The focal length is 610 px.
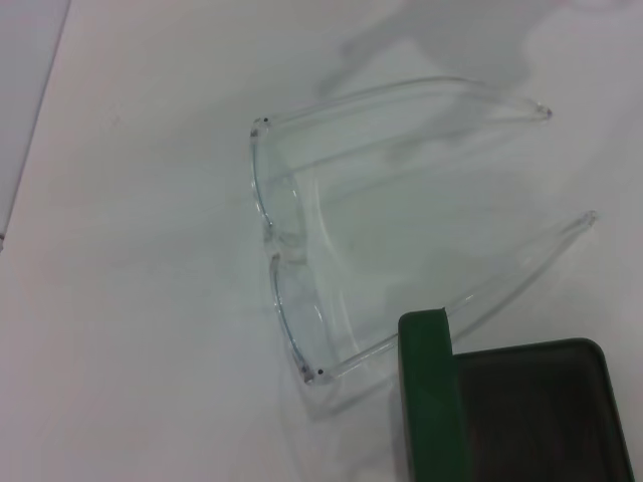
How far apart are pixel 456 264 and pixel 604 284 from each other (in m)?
0.063

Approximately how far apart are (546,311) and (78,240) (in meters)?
0.288

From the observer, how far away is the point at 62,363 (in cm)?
36.2

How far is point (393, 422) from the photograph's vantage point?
10.74 inches

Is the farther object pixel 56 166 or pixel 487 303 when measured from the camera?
pixel 56 166

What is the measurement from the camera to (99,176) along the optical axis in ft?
1.376

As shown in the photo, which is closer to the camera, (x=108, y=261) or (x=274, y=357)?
(x=274, y=357)

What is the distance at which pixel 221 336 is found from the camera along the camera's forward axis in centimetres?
32.7

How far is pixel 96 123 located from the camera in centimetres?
44.4

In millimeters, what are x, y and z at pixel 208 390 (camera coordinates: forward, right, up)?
(317, -55, -76)

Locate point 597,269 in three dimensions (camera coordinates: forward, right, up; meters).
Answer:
(0.266, 0.122, -0.011)

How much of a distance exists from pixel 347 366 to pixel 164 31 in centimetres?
30.2

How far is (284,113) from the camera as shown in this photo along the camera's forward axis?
0.378m

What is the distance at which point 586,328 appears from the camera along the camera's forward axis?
0.258 metres

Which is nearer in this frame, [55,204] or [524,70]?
[524,70]

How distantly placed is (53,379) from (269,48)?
24.6 cm

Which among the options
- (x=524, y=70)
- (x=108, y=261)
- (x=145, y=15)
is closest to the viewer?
(x=524, y=70)

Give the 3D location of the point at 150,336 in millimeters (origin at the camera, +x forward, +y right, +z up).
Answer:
(346, -93, -53)

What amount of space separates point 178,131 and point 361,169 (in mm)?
140

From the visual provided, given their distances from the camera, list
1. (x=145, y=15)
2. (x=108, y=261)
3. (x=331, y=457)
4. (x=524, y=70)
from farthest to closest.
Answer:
(x=145, y=15)
(x=108, y=261)
(x=524, y=70)
(x=331, y=457)

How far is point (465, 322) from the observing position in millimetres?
279

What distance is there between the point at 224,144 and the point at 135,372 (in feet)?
0.487

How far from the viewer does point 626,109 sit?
293 mm
